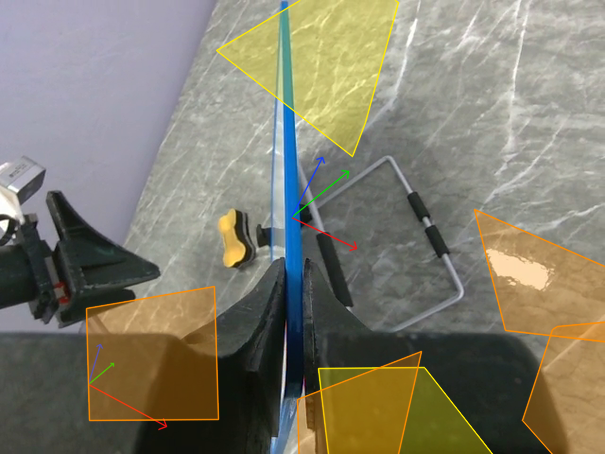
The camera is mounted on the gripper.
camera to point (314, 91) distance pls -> 0.452 meters
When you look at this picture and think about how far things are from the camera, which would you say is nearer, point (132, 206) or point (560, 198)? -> point (560, 198)
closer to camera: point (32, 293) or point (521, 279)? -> point (521, 279)
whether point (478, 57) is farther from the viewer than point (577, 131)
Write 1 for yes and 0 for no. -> 1
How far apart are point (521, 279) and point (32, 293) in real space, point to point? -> 0.412 meters
